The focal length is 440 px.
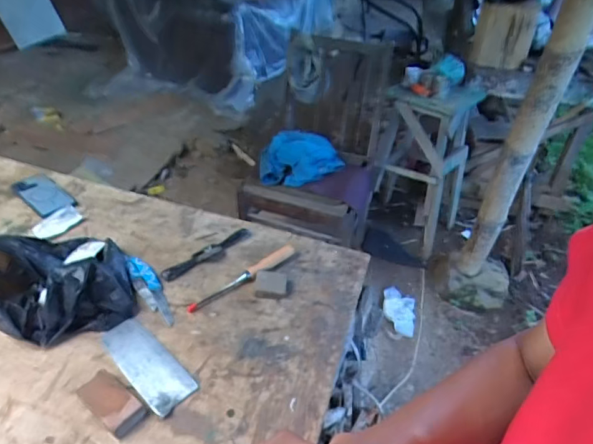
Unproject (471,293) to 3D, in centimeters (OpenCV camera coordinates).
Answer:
(74.6, 30.5, 186.5)

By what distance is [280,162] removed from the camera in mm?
1719

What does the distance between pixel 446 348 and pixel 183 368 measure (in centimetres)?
135.9

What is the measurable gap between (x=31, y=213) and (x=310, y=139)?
3.451 ft

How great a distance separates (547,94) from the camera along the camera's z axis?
136.9 cm

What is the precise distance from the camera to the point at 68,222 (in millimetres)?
956

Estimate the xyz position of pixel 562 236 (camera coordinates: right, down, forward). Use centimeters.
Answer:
(139.7, 7.8, 229.8)

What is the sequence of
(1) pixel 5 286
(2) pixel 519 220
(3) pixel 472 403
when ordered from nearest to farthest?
(3) pixel 472 403 → (1) pixel 5 286 → (2) pixel 519 220

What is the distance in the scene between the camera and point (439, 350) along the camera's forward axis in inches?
69.23

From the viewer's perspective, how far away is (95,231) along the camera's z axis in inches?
36.74

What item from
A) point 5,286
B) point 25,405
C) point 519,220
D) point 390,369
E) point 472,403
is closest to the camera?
point 472,403

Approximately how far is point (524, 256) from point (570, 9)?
50.04 inches

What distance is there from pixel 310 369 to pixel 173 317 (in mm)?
259

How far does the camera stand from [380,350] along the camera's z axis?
5.713 ft

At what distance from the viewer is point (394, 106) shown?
2.025 meters

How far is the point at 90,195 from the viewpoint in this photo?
1.031 m

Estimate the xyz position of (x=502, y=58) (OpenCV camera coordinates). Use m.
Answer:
(0.936, -0.746, 1.990)

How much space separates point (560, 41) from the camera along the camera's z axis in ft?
4.260

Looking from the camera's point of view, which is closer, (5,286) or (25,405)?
(25,405)

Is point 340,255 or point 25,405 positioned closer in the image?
point 25,405

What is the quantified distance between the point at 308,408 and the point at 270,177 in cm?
117.4

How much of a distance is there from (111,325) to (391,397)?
1.179 meters
